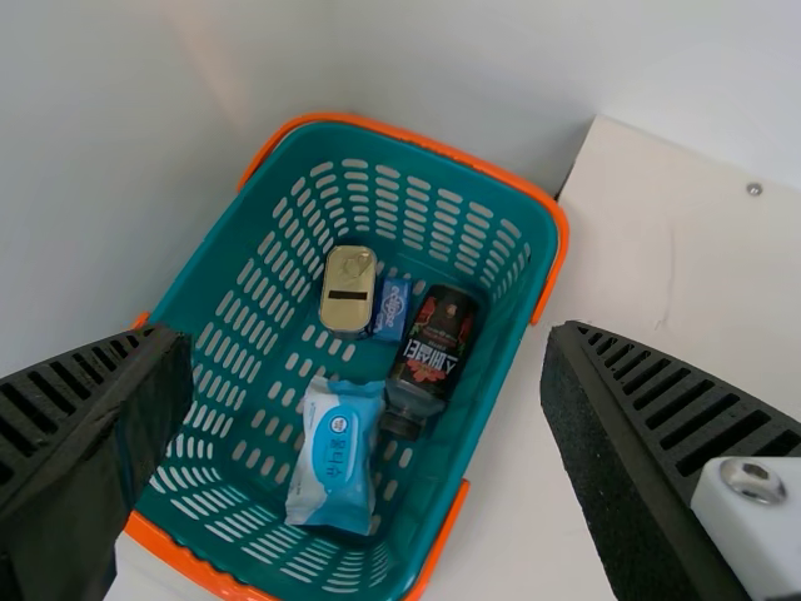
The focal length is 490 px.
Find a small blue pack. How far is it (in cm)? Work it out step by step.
Position in the image: (391, 309)
Edges: (386, 341), (397, 278)
Span in pixels = √((397 - 386)² + (341 - 278)²) = 64 px
Actual span ≈ 7.6 cm
Depth = focal length · actual span / span in pixels = 490 · 7.6 / 64 = 58.2 cm
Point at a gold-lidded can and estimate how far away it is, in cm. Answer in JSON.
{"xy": [348, 292], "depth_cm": 54.0}
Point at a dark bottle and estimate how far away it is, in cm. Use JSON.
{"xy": [432, 357], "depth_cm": 49.1}
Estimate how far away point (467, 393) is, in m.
0.41
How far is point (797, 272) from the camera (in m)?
0.45
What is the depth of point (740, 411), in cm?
7.8
